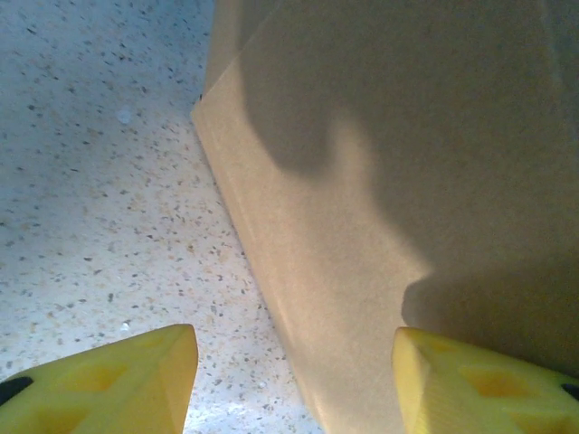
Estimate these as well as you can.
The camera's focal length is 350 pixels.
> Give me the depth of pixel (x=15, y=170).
158 mm
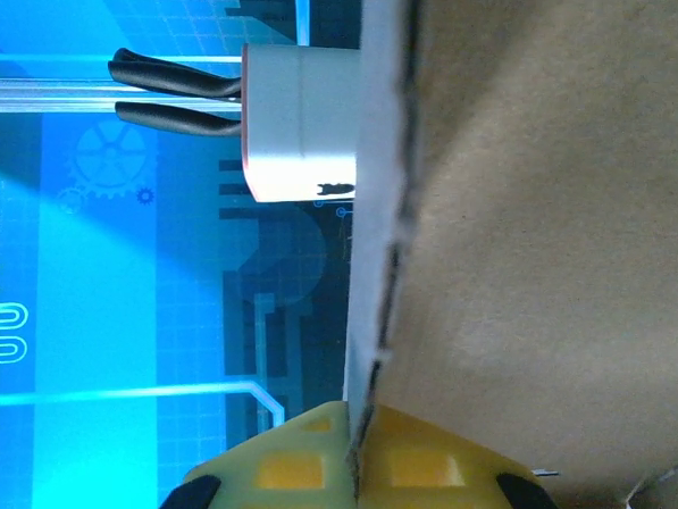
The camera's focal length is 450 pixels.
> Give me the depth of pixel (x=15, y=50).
672 mm
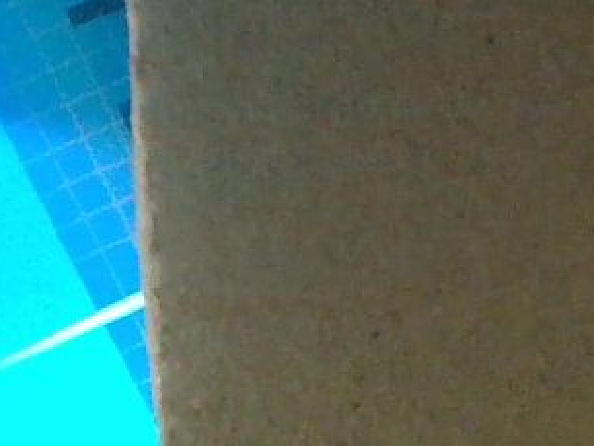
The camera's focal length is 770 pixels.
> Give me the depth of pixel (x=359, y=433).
57 mm
